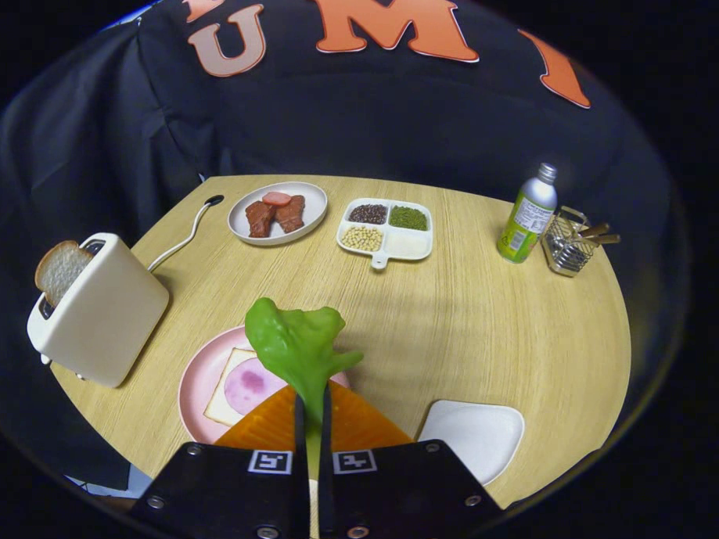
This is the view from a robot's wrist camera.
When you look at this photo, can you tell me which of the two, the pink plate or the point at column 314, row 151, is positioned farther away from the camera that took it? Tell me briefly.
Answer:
the point at column 314, row 151
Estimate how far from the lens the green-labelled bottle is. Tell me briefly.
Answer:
It's 31.5 cm away.
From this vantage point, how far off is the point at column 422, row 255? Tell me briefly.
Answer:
Its depth is about 39.2 cm.
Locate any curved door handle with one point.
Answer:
I can't spot any curved door handle.
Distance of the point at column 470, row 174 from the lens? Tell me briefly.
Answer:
Maybe 57.0 cm.
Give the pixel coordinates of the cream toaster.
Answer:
column 100, row 316
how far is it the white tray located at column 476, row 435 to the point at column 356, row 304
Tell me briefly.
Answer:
25.1 cm or so.
